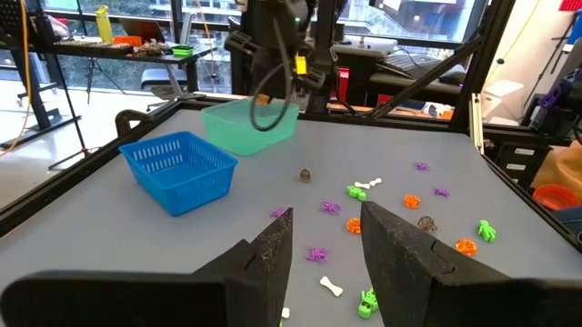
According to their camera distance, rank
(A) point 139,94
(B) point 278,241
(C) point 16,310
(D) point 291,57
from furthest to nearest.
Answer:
1. (A) point 139,94
2. (D) point 291,57
3. (B) point 278,241
4. (C) point 16,310

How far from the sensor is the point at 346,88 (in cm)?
108.3

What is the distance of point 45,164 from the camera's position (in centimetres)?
204.3

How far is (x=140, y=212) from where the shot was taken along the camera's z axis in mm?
396

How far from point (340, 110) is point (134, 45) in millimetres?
1920

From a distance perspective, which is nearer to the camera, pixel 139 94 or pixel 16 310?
pixel 16 310

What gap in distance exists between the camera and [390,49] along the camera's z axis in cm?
114.8

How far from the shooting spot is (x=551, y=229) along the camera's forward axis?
42.6 cm

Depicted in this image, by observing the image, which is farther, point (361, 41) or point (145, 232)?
point (361, 41)

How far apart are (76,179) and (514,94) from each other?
12.243ft

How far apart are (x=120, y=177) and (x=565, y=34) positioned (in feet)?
12.380

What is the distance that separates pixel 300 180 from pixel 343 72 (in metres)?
0.686

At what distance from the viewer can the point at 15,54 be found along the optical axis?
2.206 m

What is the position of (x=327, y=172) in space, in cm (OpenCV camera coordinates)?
(6.2, 1.0, 52.9)

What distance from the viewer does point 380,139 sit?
679mm

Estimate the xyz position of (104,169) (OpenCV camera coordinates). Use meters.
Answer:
(-0.313, 0.005, 0.483)

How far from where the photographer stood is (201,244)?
35.1 centimetres

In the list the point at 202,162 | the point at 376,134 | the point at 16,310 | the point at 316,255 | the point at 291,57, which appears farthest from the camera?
the point at 376,134

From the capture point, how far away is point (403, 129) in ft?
2.459

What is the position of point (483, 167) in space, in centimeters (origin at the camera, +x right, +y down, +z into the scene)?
(38.2, 0.2, 58.8)

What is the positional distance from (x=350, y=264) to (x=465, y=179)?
1.095ft

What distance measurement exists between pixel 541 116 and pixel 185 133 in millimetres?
871

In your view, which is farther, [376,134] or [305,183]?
[376,134]
